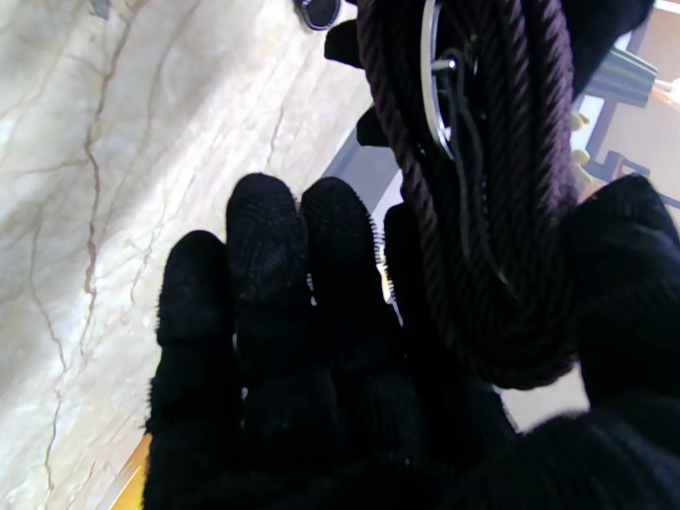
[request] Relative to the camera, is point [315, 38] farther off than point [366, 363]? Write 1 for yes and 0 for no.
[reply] 1
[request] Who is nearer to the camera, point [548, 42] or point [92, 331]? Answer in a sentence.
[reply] Measured from the camera, the closer of point [548, 42] and point [92, 331] is point [548, 42].
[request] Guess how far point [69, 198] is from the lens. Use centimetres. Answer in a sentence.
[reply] As far as I can tell, point [69, 198] is 19.8 centimetres from the camera.
